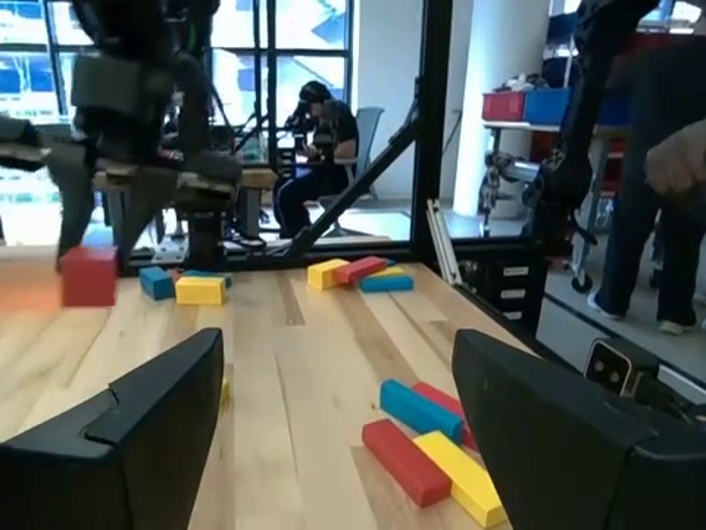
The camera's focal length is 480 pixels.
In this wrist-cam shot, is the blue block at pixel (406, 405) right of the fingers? Yes.
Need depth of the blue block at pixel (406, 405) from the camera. 39 centimeters.
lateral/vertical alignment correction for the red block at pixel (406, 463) 6 centimeters right, 18 centimeters down.
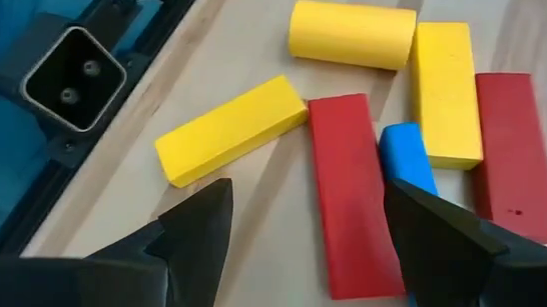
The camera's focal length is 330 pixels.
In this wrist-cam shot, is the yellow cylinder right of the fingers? Yes.
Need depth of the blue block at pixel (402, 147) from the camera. 13 centimeters.
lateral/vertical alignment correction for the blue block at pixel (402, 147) 4 centimeters right, 0 centimeters up.
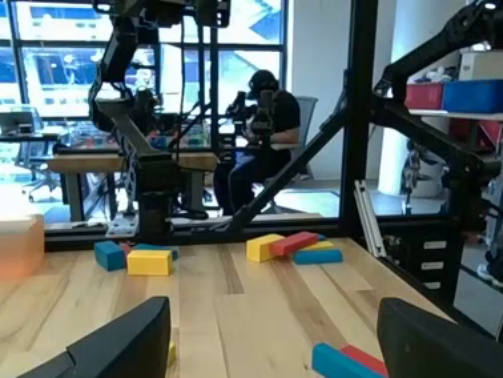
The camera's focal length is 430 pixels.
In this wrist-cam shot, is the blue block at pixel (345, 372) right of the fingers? Yes.
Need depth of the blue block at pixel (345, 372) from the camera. 38 centimeters.
